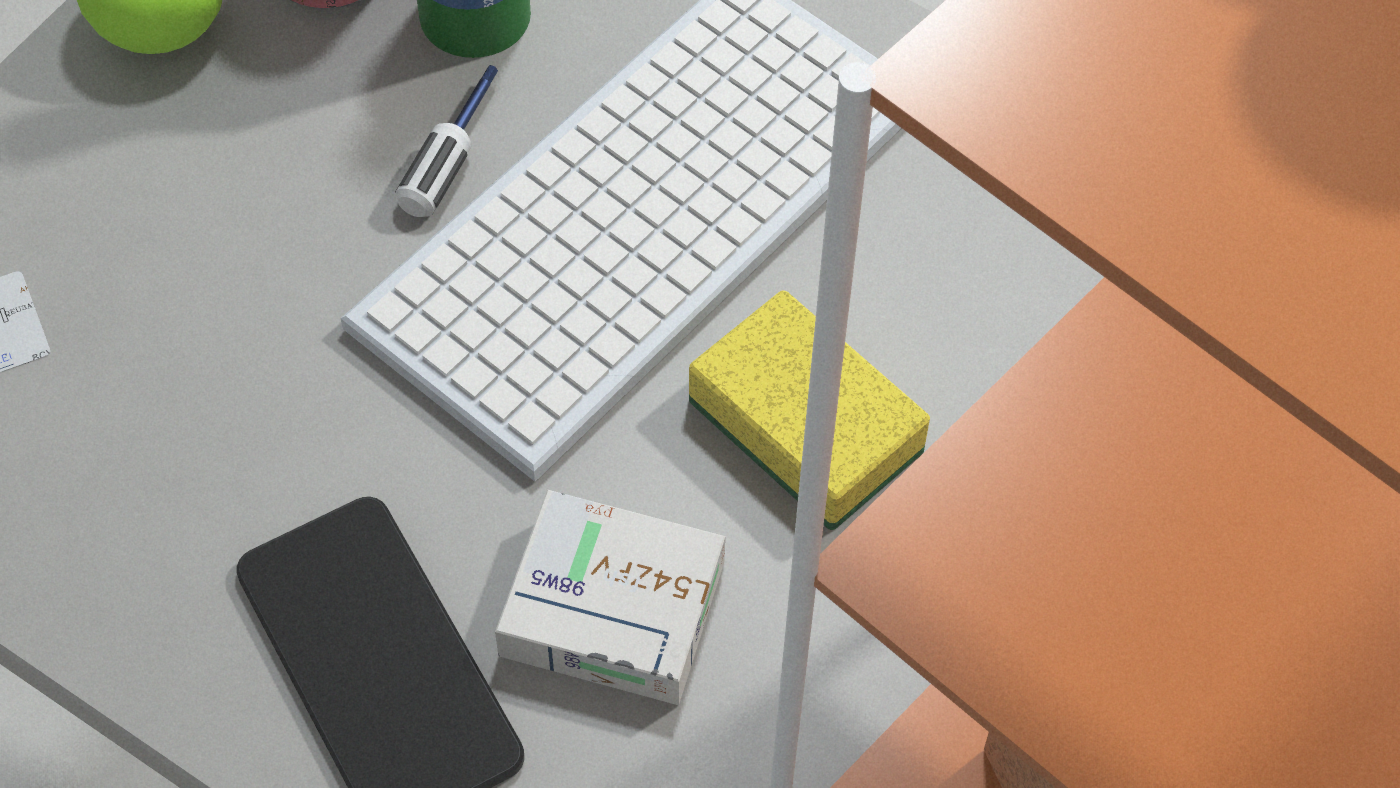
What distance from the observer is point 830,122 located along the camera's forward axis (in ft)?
4.09

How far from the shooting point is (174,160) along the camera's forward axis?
1252 millimetres

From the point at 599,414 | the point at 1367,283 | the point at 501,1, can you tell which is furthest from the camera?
the point at 501,1

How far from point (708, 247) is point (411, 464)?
184mm

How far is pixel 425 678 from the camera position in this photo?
1.10 metres

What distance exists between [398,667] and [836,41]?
0.41 m

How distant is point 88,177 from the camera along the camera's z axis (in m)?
1.25

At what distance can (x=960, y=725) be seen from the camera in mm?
1090

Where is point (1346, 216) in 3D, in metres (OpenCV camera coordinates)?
(0.153, -0.042, 0.575)

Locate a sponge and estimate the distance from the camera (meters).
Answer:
(773, 399), 1.144 meters

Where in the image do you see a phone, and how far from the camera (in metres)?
[377, 655], 1.103 metres

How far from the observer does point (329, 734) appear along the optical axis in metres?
1.08

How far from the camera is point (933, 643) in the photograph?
81.4 centimetres

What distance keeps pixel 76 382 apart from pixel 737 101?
1.189ft

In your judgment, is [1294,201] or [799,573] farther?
[799,573]

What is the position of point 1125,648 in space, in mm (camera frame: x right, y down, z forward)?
(143, 85, 813)

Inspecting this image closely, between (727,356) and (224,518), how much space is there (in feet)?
0.82

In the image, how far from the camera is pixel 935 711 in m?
1.09

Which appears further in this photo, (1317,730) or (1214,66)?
(1317,730)
